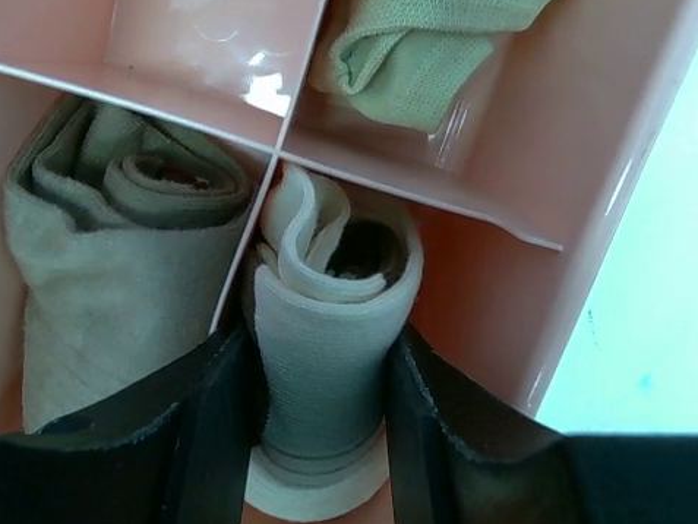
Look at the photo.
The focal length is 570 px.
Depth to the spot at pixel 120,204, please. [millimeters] about 136 mm
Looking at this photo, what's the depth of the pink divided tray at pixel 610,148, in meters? about 0.109 m
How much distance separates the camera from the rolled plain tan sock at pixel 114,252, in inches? about 5.0 in
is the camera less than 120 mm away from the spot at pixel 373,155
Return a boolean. false
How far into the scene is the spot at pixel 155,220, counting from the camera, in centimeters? about 13.7 cm
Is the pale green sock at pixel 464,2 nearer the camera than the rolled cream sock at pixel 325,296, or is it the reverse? the rolled cream sock
